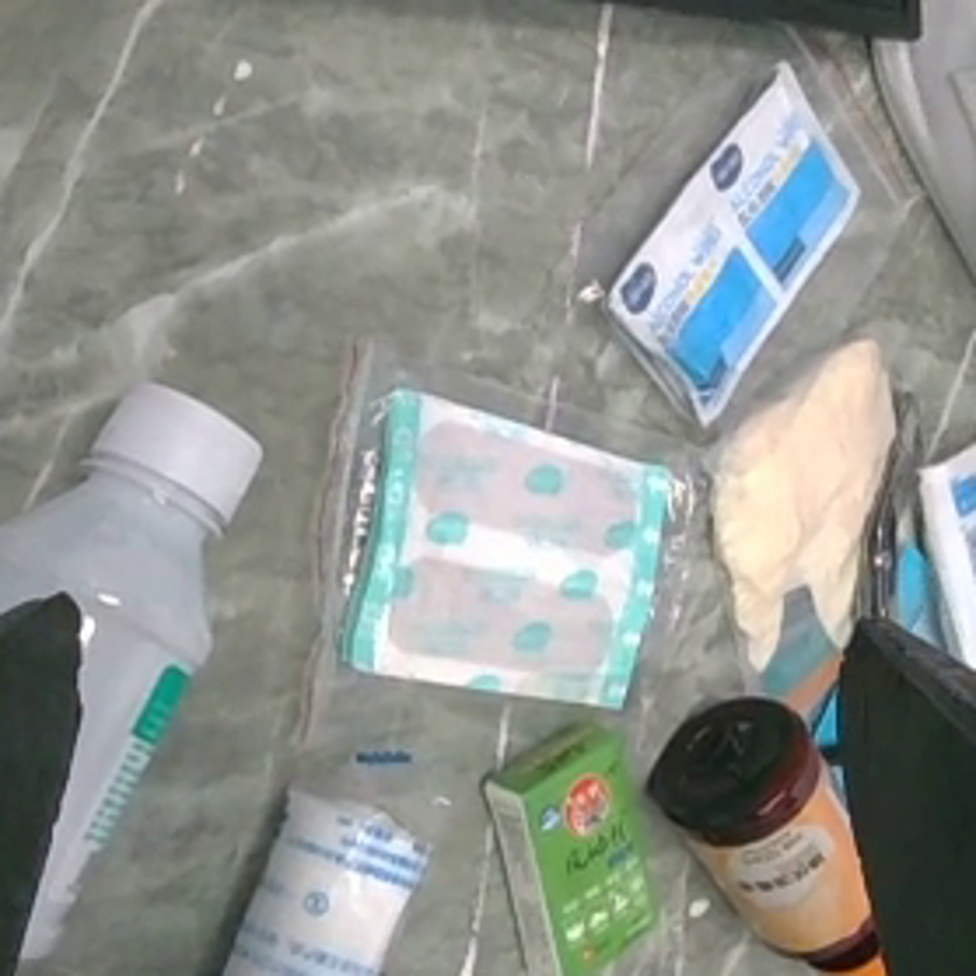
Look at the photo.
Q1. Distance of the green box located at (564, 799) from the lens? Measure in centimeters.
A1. ~34.1 centimeters

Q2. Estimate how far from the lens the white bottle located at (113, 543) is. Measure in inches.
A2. ~9.5 inches

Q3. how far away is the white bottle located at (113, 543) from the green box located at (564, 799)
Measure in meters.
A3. ~0.148 meters

